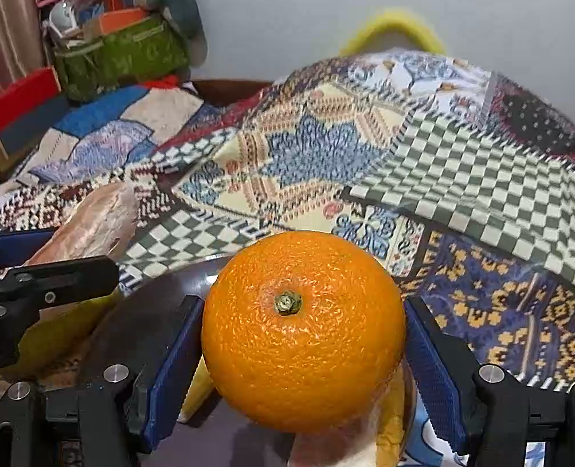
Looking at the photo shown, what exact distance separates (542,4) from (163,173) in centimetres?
125.2

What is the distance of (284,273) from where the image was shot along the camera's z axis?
98 mm

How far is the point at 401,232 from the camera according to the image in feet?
0.884

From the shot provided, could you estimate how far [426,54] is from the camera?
464mm

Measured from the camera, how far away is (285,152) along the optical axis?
0.388 m

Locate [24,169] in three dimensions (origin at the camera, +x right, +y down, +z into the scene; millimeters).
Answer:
(-724, -163, 767)

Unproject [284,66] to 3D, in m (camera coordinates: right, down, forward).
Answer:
(-0.016, -0.708, 1.391)

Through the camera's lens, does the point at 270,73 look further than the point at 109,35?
Yes

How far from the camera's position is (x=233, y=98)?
2.797 ft

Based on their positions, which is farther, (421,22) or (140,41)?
(140,41)

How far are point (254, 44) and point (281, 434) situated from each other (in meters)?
1.527

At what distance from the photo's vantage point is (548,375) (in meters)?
0.162

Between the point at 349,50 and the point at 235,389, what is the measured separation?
4.468ft

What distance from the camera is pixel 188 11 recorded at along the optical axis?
1.286 metres

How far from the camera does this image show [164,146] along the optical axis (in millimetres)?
491

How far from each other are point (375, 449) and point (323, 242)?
0.329 ft

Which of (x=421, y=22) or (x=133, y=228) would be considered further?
(x=421, y=22)

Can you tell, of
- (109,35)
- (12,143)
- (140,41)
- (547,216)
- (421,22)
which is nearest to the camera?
(547,216)

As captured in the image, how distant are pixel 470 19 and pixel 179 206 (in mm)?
1175

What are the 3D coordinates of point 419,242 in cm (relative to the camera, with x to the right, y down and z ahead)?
(10.3, 0.7, 26.5)

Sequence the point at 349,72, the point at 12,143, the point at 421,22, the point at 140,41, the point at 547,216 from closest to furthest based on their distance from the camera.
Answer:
the point at 547,216
the point at 349,72
the point at 12,143
the point at 421,22
the point at 140,41

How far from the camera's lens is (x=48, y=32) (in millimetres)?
1269

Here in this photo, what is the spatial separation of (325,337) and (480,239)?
21.9 centimetres
